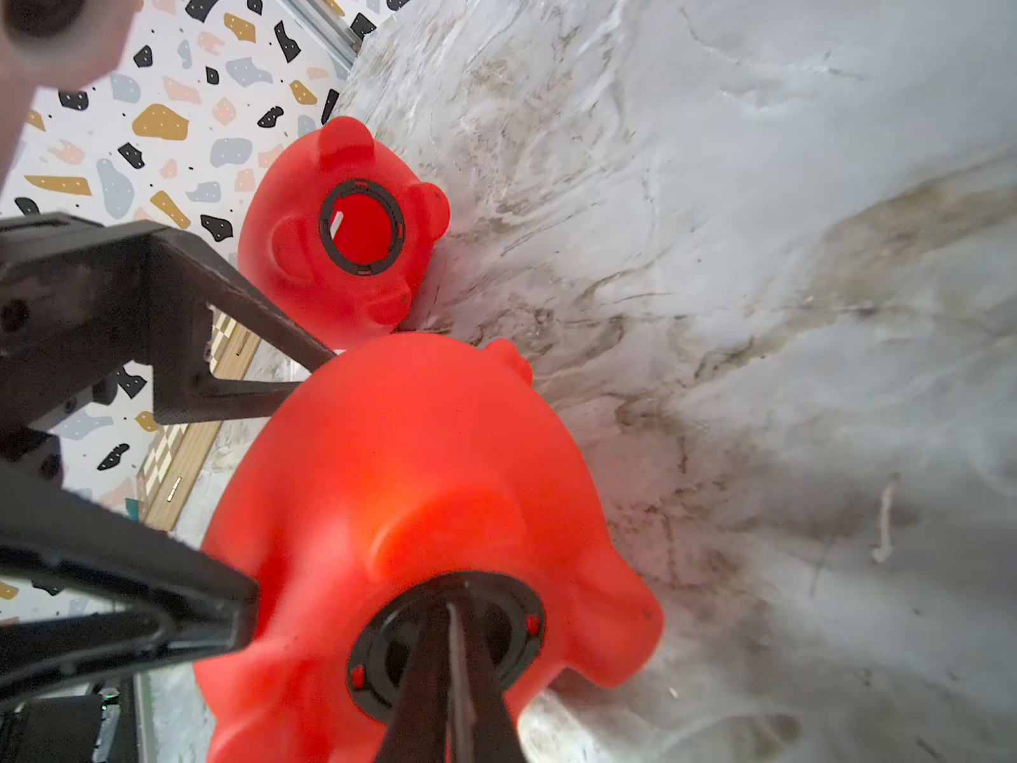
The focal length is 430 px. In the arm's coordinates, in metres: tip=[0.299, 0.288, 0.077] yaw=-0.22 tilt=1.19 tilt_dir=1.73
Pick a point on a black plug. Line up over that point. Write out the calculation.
Black plug: pixel (515, 634)
Where the gripper would land: (451, 622)
Offset right in the image: about 0.013 m
Offset up in the image: about -0.002 m
Image right, in the arm's axes = (cos(yaw), sin(yaw)) = (cos(-0.22), sin(-0.22)) = (0.976, -0.218)
Image up, in the arm's axes = (-sin(yaw), cos(yaw)) = (0.218, 0.976)
Move = offset right * image right + offset up * image up = 0.013 * (0.976, -0.218) + (-0.002) * (0.218, 0.976) = (0.012, -0.005) m
New position = tip + move = (0.299, 0.288) + (0.012, -0.005) = (0.311, 0.283) m
Distance to move = sqrt(0.012^2 + (-0.005)^2) = 0.013 m
Lined up before moving (within 0.02 m)? 0.013 < 0.02, so yes
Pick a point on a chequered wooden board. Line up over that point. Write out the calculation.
Chequered wooden board: pixel (190, 456)
Where the gripper would land: (451, 622)
Offset right in the image: about -0.404 m
Offset up in the image: about 0.165 m
Image right, in the arm's axes = (cos(yaw), sin(yaw)) = (cos(-0.22), sin(-0.22)) = (0.976, -0.218)
Image up, in the arm's axes = (-sin(yaw), cos(yaw)) = (0.218, 0.976)
Move = offset right * image right + offset up * image up = -0.404 * (0.976, -0.218) + 0.165 * (0.218, 0.976) = (-0.358, 0.249) m
New position = tip + move = (0.299, 0.288) + (-0.358, 0.249) = (-0.059, 0.537) m
Distance to move = sqrt((-0.358)^2 + 0.249^2) = 0.436 m
Lined up before moving (within 0.02 m)? 0.436 >= 0.02, so no
